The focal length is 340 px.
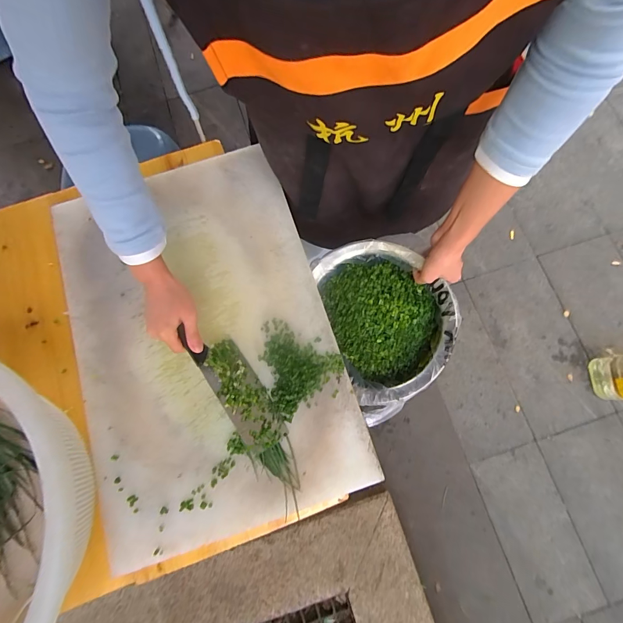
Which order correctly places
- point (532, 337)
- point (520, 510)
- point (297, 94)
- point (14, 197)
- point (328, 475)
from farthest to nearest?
point (14, 197), point (532, 337), point (520, 510), point (328, 475), point (297, 94)

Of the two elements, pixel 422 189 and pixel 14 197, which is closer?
pixel 422 189

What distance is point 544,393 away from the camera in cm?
113.6

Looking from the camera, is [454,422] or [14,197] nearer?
[454,422]

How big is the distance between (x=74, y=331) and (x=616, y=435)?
1.509m

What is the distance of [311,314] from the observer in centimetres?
54.1

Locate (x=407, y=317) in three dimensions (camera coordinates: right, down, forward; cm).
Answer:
(15.4, 0.9, 54.4)

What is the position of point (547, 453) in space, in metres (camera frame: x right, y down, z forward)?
(0.765, 0.458, 1.099)

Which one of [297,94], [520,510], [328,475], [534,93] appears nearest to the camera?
[297,94]

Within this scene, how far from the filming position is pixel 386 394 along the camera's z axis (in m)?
0.545

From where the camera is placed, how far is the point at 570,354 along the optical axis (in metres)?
1.161

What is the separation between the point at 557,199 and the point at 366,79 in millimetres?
1404

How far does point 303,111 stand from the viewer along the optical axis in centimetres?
30.4

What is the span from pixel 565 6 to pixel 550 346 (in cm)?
117.8

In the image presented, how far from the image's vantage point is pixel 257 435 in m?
0.469

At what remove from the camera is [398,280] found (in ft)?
1.823

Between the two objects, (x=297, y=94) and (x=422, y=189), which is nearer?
(x=297, y=94)

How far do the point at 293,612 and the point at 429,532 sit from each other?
0.450 metres

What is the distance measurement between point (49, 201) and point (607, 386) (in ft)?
5.087

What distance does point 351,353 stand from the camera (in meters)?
0.596

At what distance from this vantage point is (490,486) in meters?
1.087

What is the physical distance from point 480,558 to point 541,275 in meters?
0.960

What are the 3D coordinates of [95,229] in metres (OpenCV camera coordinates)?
(-0.370, -0.141, 0.580)
